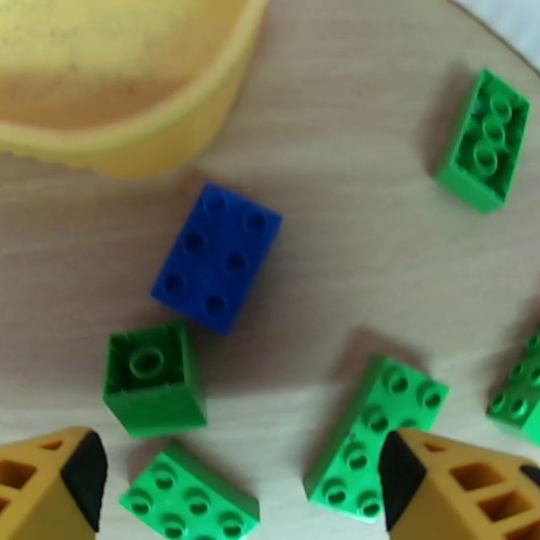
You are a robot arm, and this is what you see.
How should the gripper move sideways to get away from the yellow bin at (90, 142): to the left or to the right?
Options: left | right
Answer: right
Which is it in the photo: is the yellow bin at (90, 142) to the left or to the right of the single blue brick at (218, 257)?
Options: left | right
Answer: left
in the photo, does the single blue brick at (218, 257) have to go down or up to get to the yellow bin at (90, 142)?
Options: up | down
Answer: up
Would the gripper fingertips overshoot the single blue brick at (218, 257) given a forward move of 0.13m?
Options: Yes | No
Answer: Yes
